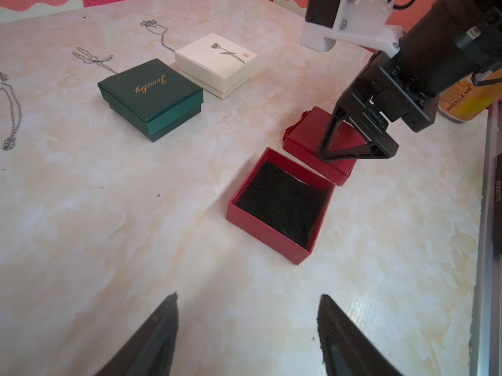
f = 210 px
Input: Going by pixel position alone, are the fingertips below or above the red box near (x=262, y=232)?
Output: below
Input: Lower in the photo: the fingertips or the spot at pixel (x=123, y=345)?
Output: the spot at pixel (x=123, y=345)
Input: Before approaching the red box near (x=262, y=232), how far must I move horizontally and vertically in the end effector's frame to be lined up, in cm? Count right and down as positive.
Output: (1.1, 3.7)
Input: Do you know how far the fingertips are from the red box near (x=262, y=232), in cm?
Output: 9.9
